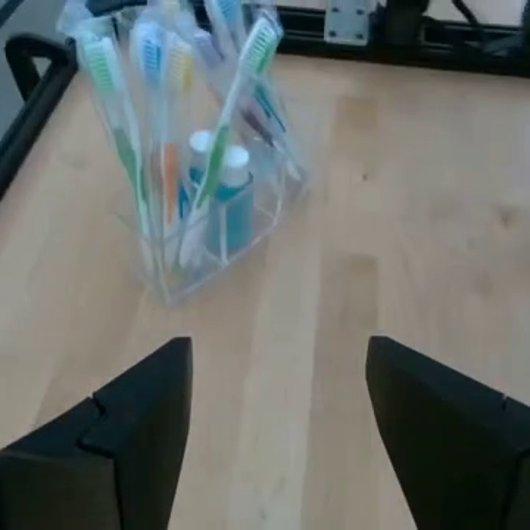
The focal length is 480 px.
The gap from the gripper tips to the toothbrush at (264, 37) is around 23cm.
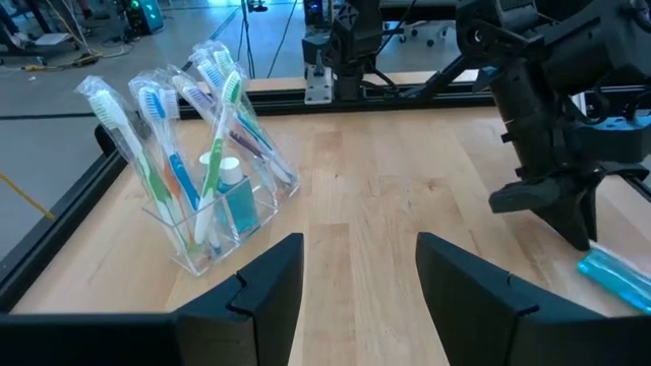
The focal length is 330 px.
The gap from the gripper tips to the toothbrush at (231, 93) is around 25cm.
